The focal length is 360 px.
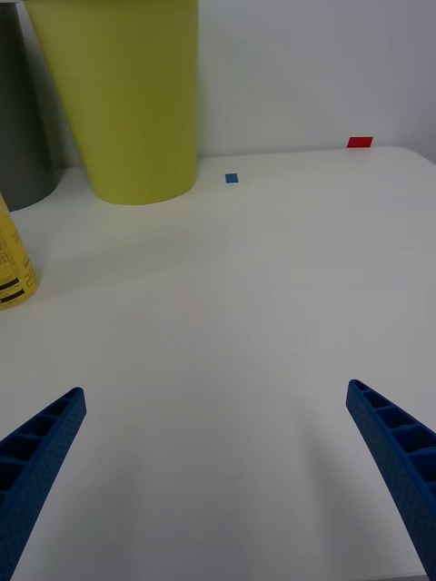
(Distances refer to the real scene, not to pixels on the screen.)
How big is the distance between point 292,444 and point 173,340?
12.2cm

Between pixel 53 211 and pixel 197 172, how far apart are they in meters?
0.230

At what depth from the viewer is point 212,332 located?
0.297 meters

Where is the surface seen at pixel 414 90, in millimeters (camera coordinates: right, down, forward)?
(334, -339, 588)

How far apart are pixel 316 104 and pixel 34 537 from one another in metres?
0.660

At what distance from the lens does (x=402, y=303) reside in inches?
12.42

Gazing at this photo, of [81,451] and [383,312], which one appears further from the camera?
[383,312]

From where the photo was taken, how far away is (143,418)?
23.7cm

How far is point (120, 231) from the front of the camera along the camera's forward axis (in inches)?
17.27

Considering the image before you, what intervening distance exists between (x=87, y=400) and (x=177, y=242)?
21.5 centimetres

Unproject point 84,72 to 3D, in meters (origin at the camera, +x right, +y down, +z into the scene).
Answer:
(-0.141, -0.241, 0.384)

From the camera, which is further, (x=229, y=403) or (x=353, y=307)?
(x=353, y=307)

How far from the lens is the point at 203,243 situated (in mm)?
408

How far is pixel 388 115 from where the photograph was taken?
2.008 feet

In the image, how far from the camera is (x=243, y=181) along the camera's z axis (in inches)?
21.46

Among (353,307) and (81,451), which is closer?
(81,451)

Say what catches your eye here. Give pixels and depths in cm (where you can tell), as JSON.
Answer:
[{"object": "bottle", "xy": [12, 264]}, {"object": "light green bin", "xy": [127, 92], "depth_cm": 39.8}]

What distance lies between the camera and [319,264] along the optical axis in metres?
0.366
